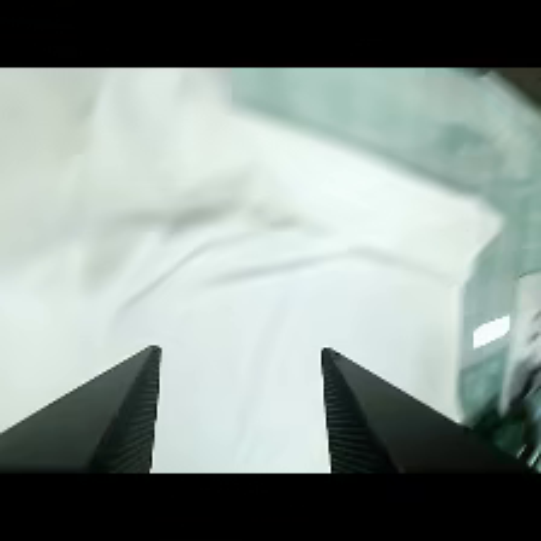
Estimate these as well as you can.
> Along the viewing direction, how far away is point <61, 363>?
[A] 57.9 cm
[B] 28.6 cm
[B] 28.6 cm
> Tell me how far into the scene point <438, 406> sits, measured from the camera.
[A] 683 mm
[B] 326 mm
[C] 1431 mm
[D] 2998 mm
[A] 683 mm
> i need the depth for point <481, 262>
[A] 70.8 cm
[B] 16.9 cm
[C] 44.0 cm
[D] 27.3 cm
[A] 70.8 cm
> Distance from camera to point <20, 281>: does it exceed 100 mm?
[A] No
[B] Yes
[B] Yes
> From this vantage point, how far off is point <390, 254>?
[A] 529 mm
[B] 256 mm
[A] 529 mm
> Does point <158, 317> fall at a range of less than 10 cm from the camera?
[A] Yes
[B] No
[B] No
